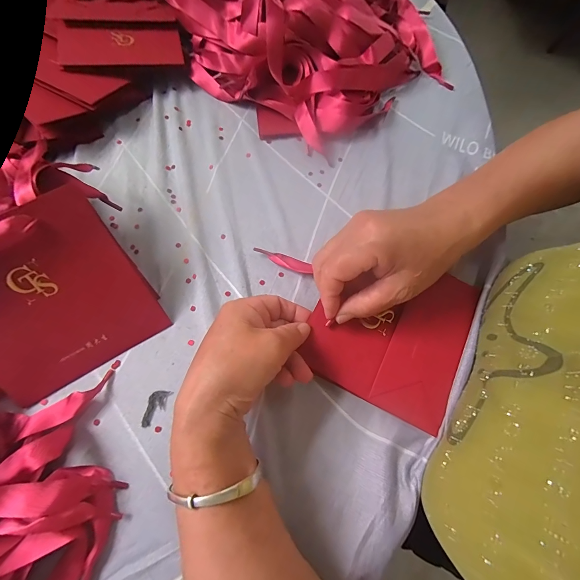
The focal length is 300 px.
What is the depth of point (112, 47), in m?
0.37
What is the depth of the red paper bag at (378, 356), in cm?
26.5
